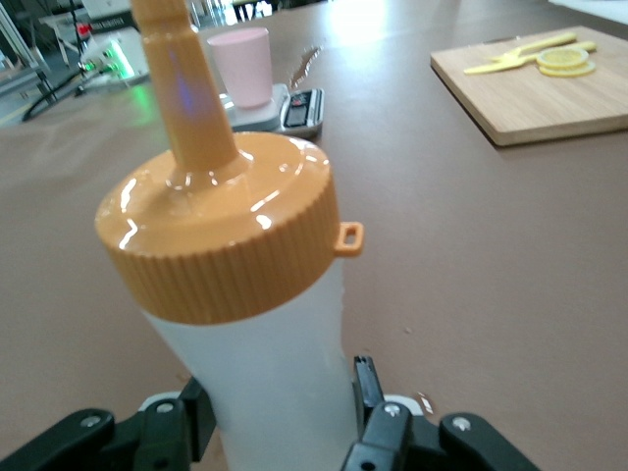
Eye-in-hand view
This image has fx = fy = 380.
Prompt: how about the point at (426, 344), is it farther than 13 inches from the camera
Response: no

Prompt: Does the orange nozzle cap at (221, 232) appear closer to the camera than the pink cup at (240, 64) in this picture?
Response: yes

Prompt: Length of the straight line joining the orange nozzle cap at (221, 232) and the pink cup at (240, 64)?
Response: 17.7 inches

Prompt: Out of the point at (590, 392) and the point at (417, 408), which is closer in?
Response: the point at (417, 408)

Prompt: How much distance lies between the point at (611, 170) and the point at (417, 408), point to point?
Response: 12.4 inches

